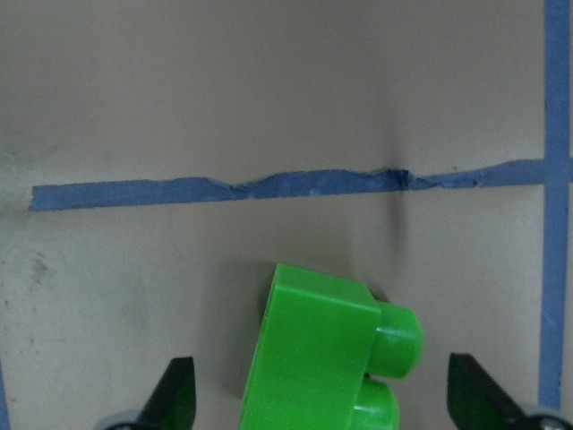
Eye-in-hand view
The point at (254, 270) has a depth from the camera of 0.172 metres.
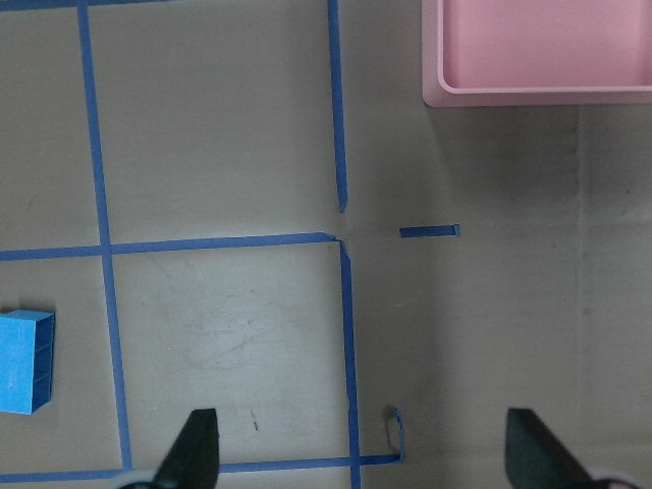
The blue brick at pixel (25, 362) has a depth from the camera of 0.453 metres.
